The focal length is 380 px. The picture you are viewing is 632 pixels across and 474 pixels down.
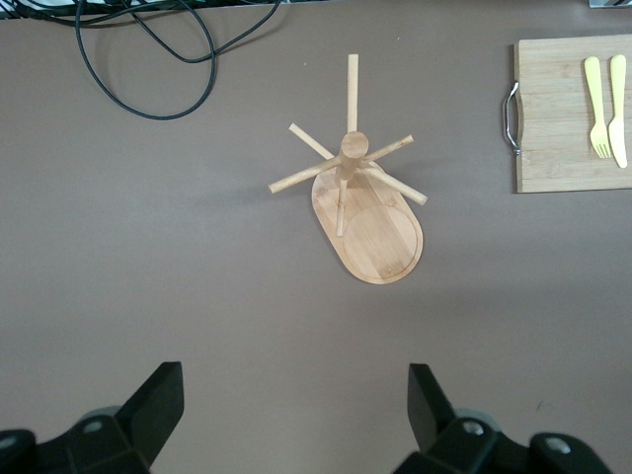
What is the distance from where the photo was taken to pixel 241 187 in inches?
24.68

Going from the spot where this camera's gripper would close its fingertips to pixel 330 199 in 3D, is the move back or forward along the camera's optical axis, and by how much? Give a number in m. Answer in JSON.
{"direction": "forward", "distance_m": 0.451}

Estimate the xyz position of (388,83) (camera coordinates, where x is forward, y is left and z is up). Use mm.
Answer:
(617, -112, 255)

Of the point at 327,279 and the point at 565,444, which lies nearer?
the point at 565,444

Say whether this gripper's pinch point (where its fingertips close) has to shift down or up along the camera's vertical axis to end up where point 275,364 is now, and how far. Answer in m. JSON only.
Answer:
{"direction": "down", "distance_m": 0.144}

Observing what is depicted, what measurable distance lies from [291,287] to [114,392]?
351 mm

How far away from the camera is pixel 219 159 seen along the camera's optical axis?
2.051 ft

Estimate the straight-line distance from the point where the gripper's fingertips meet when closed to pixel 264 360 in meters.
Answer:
0.50

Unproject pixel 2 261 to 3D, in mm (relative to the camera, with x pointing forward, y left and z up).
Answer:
(633, 528, -33)

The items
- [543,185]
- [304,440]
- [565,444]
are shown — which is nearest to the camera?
[565,444]

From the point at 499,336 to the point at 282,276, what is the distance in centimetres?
37.2

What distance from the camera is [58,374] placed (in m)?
0.64

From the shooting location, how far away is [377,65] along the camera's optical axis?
616 millimetres

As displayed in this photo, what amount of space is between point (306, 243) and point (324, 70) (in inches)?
11.08

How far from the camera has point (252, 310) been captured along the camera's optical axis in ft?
2.08

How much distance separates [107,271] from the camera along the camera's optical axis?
2.078 ft

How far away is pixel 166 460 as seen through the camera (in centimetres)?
64.8

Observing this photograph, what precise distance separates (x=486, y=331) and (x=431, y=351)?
0.319ft

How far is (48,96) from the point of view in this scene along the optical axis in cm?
62.3

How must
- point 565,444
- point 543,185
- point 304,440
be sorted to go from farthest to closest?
1. point 304,440
2. point 543,185
3. point 565,444

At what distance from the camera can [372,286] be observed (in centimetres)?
63.1

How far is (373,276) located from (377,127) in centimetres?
24.2

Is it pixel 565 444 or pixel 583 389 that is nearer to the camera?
pixel 565 444

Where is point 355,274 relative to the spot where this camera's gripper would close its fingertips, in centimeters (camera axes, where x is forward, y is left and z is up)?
(45.7, -7.0, 0.9)

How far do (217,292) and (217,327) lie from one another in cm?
5.8

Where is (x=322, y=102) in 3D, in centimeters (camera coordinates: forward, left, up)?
(62.0, -0.5, 22.5)
